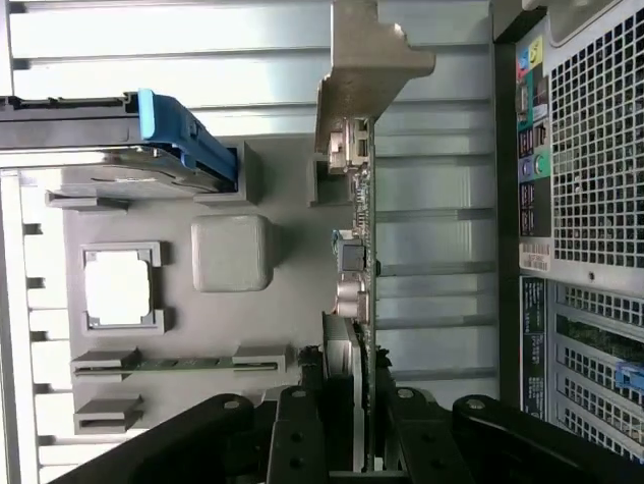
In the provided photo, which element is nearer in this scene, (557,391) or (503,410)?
(503,410)

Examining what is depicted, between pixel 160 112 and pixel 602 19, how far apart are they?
21.0cm

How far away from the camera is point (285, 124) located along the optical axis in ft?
0.96

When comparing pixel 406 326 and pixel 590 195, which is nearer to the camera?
pixel 590 195

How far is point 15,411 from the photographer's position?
0.30 m

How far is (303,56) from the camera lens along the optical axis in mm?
291

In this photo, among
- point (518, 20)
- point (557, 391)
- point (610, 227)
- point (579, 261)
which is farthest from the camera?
point (557, 391)

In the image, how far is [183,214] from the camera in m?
0.29

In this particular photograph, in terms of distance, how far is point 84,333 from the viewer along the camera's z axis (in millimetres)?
276

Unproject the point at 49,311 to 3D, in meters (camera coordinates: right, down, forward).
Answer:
(-0.205, 0.052, 0.297)

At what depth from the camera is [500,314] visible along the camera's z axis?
28.1cm

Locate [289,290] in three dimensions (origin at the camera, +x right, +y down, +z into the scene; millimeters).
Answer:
(-24, 35, 290)

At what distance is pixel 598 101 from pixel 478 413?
0.585 ft

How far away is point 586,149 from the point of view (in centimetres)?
21.0

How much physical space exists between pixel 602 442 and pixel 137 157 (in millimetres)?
280

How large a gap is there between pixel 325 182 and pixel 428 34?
139 mm

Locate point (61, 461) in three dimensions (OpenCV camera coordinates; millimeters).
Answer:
(-199, 167, 300)

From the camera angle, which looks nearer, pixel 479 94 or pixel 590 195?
pixel 590 195

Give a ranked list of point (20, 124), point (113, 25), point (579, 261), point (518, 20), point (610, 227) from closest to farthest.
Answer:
point (20, 124), point (610, 227), point (579, 261), point (518, 20), point (113, 25)

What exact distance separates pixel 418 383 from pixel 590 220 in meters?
0.16

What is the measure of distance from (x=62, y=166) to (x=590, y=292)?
10.22 inches

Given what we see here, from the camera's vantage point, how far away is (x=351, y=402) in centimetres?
11.9

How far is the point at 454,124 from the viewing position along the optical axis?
0.954 ft
